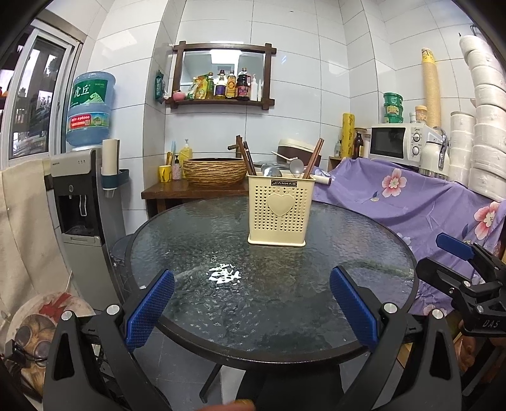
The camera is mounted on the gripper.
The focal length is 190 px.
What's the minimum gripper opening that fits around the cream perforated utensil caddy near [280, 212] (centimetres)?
13.1 cm
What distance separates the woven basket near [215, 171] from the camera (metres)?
0.967 m
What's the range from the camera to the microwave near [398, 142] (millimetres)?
827 mm
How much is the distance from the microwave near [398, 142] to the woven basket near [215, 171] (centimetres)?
105.5 cm
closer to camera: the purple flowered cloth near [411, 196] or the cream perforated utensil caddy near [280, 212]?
The cream perforated utensil caddy
